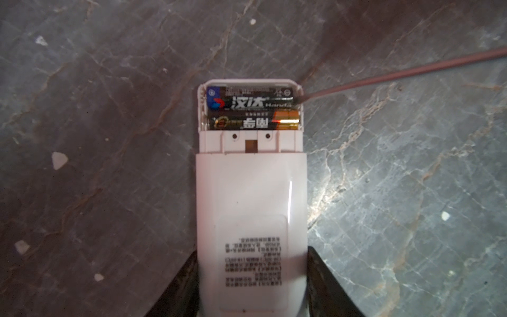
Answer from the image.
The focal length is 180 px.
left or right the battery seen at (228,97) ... left
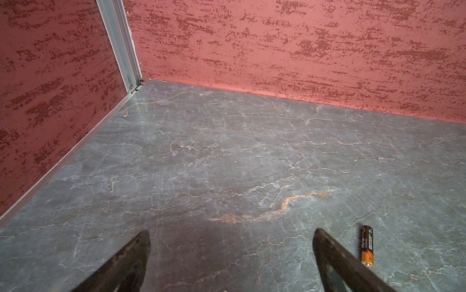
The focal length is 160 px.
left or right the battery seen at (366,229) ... right
